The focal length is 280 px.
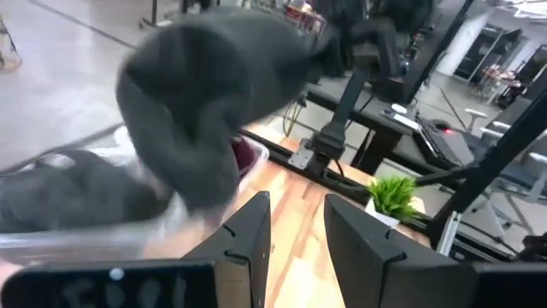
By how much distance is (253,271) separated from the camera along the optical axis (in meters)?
0.07

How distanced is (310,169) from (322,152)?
0.230 feet

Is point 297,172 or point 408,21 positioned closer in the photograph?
point 408,21

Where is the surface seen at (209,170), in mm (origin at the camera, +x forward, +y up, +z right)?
(304, -15, -72)

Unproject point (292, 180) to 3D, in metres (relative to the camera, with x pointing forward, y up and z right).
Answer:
(0.854, -0.072, 0.052)

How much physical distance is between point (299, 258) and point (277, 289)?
100mm

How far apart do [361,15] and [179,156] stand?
0.897 ft

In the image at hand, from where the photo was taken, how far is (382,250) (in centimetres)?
6.5

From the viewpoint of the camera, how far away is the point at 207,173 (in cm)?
30.3

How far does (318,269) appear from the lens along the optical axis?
2.006 feet

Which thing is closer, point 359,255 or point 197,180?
point 359,255

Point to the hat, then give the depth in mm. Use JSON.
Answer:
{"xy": [205, 103], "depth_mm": 294}

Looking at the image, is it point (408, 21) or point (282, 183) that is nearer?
point (408, 21)

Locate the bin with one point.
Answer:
(77, 245)

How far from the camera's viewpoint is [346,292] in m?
0.08

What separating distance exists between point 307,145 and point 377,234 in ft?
2.44

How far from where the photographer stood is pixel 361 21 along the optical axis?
1.110 ft

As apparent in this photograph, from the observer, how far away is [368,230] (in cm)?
7.5

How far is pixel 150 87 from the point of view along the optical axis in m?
0.27
